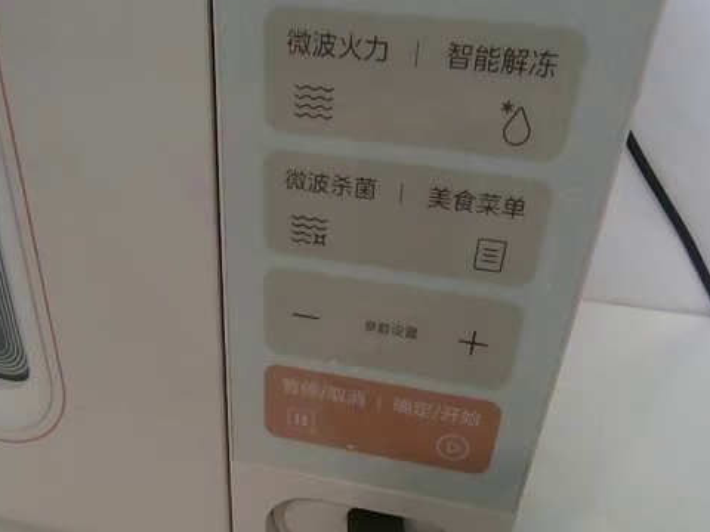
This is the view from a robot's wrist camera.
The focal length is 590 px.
Q1. For this image, determine the depth of the button.
(1) 0.171 m
(2) 0.088 m
(3) 0.645 m
(4) 0.332 m
A1. (1) 0.171 m

Q2. Can you estimate how long the orange key is?
(1) 0.039 m
(2) 0.059 m
A2. (2) 0.059 m

Q3. Can you tell how far the orange key is from the camera?
(1) 0.069 m
(2) 0.033 m
(3) 0.145 m
(4) 0.306 m
A3. (3) 0.145 m

Q4. Let me check the distance from the orange key at pixel (379, 420) to the button at pixel (318, 528).
(1) 0.020 m
(2) 0.047 m
(3) 0.013 m
(4) 0.031 m
A4. (2) 0.047 m

